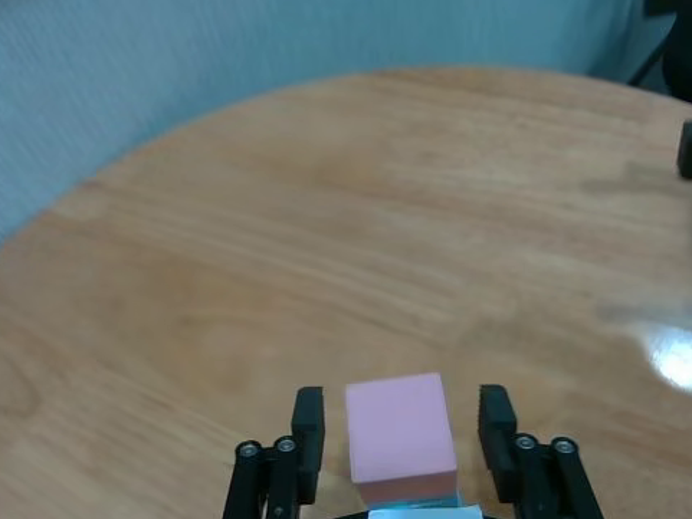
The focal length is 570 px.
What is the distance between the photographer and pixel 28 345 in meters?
0.314

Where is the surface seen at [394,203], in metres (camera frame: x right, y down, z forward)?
(0.029, -0.033, 0.335)

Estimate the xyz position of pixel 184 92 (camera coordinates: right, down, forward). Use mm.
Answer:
(-120, -124, 421)

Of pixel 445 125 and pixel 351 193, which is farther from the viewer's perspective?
pixel 445 125

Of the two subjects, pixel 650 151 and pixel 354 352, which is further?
pixel 650 151

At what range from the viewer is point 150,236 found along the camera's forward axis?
35.0 centimetres

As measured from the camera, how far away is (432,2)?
602mm

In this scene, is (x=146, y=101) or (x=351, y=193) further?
(x=146, y=101)

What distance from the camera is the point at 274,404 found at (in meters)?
0.271

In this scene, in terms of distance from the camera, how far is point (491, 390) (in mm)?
164

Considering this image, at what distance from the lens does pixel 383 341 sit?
0.282 m

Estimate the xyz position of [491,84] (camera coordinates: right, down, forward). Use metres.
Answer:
(0.101, -0.122, 0.387)

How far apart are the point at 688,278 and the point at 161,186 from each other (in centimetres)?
31.5

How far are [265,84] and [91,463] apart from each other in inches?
12.86

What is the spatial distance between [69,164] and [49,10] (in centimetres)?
9.7

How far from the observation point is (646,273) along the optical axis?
28.1 centimetres

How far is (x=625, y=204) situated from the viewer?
309mm

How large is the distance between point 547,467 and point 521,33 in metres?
0.791

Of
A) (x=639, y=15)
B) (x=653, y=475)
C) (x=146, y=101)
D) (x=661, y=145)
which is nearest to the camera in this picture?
(x=653, y=475)

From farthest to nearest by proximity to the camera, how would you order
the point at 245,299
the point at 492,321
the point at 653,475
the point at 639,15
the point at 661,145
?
the point at 639,15, the point at 661,145, the point at 245,299, the point at 492,321, the point at 653,475

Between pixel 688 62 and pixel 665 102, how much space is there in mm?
634

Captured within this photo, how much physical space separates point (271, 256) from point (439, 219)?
0.324 ft

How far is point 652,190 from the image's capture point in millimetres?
312
